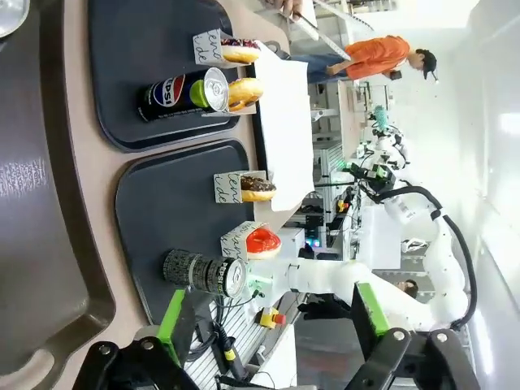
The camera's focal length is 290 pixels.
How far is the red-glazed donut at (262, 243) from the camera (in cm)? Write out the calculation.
Real span ≈ 6.3 cm
Edge pixels: (263, 228), (263, 258)
Apparent span = 258 - 228 = 30 px
Distance from the camera = focal length × real span / apparent span = 290 × 6.3 / 30 = 60.9 cm
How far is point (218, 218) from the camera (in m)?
0.537
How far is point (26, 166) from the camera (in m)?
0.212
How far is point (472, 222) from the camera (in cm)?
368.2
